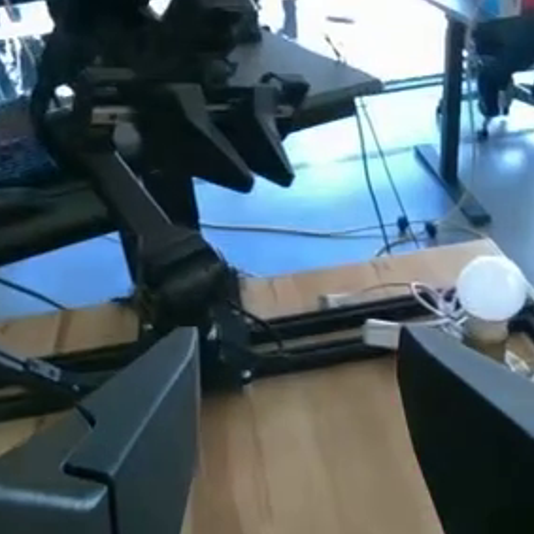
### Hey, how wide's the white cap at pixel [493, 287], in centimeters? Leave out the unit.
5.8

